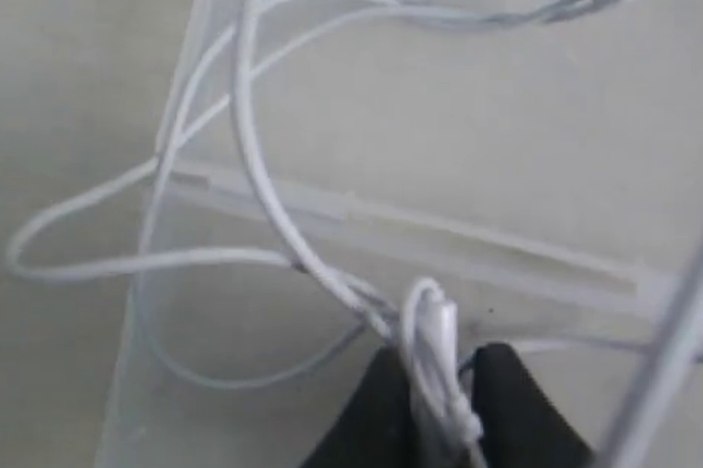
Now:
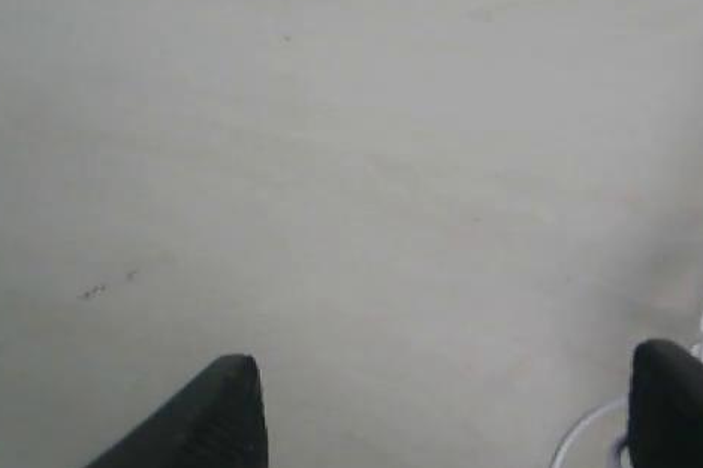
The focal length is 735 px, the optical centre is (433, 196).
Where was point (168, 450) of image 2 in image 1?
on the gripper
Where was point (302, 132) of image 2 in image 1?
out of view
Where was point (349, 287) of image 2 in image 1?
out of view
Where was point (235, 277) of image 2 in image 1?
out of view
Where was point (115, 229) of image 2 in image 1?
out of view
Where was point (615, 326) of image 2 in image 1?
[60, 124]
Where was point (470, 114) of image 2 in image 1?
out of view
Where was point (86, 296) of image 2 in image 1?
out of view
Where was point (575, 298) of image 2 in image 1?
out of view
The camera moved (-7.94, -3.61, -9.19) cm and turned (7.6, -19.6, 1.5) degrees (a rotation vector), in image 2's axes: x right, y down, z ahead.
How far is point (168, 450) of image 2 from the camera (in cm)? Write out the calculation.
In image 1: it moves with the camera, so can't triangulate
Depth by eye ~ 8.7 cm
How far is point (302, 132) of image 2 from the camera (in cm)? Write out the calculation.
In image 1: out of view, so can't triangulate
Depth by eye ~ 30.5 cm
